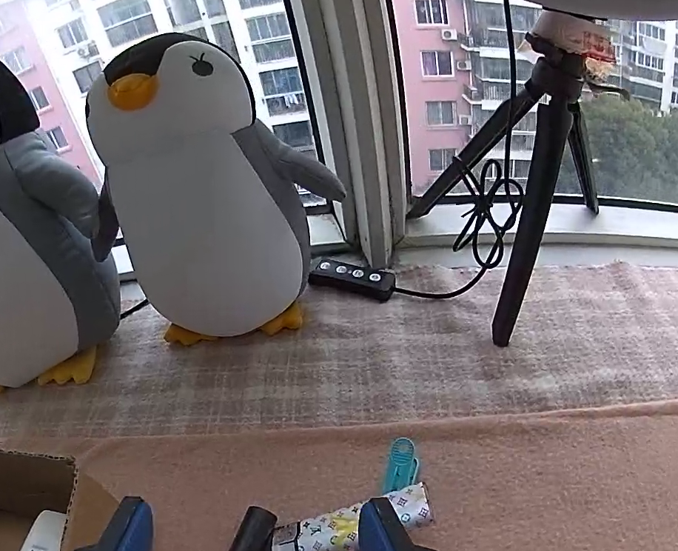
- Which is farther away in this picture, pixel (444, 70) or pixel (257, 447)?
= pixel (444, 70)
- What distance separates pixel (444, 70) from pixel (308, 270)? Give it in cm. Number only.
= 19.6
- What is the distance between the camera and pixel (308, 270)? Give it in cm. Number only.
= 33.1
- Need to know the nearer one: pixel (629, 232) or pixel (190, 432).
= pixel (190, 432)
